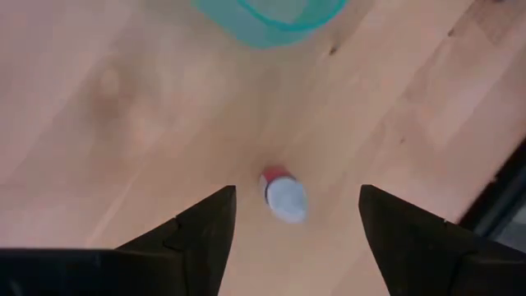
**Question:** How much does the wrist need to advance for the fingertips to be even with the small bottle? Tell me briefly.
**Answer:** Roughly 1.8 centimetres ahead of the tips.

